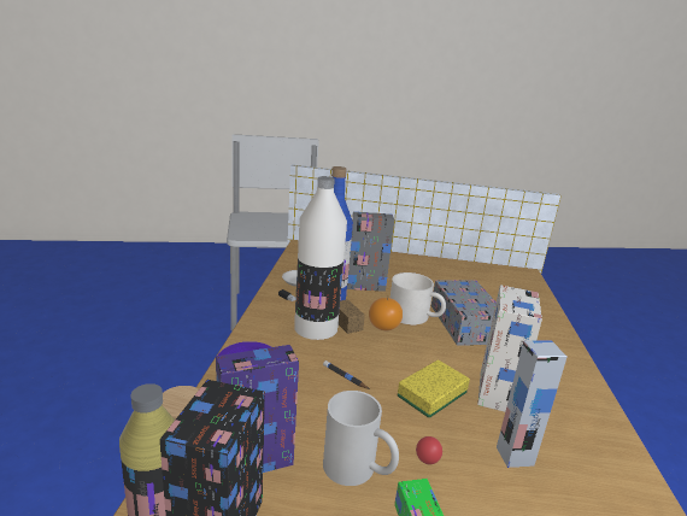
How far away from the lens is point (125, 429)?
515 mm

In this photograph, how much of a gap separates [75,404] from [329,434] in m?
1.544

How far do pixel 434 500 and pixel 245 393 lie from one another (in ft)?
0.859

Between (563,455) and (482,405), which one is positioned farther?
(482,405)

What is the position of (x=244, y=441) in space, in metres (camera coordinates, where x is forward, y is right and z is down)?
(0.505, -0.101, 0.188)

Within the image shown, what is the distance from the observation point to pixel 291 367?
605mm

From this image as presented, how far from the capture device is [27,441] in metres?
1.634

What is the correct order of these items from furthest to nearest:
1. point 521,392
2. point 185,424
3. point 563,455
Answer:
1. point 563,455
2. point 521,392
3. point 185,424

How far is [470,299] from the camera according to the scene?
1027 millimetres

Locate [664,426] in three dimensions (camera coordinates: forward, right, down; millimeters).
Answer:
(1944, 1281, 671)

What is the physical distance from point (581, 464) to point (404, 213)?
0.805 meters

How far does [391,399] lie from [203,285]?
211.4cm

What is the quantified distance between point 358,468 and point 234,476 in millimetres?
201

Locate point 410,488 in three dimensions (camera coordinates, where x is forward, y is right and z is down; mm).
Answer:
(600, 82, 281)

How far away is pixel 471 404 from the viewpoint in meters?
0.819

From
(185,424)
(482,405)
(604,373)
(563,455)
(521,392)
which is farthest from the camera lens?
(604,373)

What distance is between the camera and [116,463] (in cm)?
157.9

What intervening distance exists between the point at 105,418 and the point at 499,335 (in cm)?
153.5

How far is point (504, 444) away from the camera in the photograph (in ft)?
2.316

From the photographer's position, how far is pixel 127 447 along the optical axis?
0.508 metres

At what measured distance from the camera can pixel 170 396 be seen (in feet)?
2.018

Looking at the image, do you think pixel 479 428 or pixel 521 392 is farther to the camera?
pixel 479 428

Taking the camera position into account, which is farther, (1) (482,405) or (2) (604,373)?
(2) (604,373)
